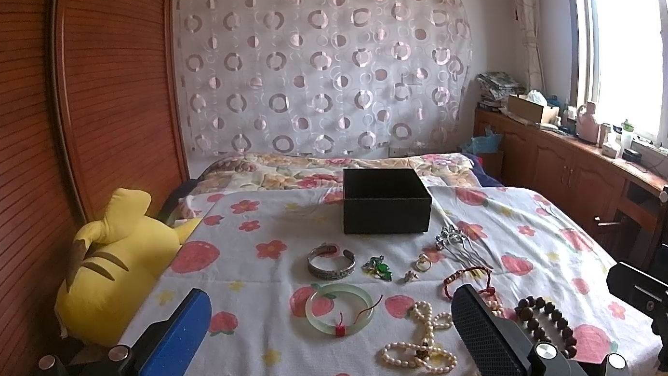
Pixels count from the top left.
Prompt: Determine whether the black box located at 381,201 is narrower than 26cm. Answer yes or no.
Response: yes

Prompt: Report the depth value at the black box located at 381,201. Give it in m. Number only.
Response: 0.405

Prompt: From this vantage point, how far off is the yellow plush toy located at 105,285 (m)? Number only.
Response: 0.429

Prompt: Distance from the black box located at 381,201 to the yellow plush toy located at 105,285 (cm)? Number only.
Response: 52.4

